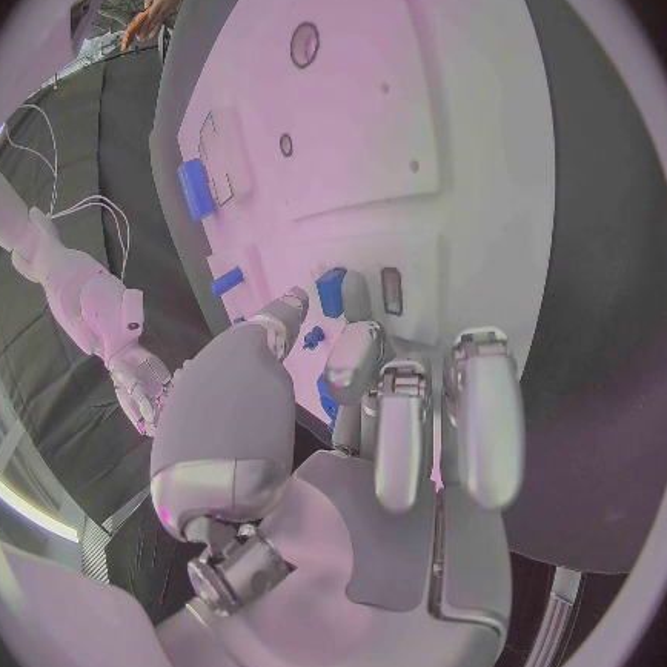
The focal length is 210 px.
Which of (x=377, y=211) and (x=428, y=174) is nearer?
(x=428, y=174)

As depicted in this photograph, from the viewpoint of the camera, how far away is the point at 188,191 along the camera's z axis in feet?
0.633

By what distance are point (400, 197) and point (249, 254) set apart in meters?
0.164

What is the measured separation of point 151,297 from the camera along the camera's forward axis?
812 mm

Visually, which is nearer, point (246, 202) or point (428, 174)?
point (428, 174)

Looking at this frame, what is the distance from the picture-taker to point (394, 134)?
0.074 m

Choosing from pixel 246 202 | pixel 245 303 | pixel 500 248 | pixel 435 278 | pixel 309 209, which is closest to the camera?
pixel 500 248

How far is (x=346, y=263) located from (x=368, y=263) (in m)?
0.016

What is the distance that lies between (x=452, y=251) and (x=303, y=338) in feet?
0.538

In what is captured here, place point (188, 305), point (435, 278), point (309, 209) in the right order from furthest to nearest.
point (188, 305) → point (309, 209) → point (435, 278)

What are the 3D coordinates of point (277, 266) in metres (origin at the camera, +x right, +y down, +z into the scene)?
(-0.053, -0.052, 0.191)

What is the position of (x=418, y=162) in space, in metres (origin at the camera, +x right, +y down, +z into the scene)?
(0.037, -0.058, 0.074)

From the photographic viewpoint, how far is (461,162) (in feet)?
0.221

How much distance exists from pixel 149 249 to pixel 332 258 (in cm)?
111.9

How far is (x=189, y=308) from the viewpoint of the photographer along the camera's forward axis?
100.0cm

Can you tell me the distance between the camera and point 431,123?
0.063 meters

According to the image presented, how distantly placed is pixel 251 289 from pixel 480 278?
0.716 ft

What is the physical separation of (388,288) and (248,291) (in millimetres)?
177

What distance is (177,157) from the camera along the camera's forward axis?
261mm

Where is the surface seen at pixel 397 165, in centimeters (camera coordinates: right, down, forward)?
(2.9, -6.0, 8.0)

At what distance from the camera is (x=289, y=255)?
16.7 cm

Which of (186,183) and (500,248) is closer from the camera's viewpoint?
(500,248)

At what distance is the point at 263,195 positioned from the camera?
0.156m
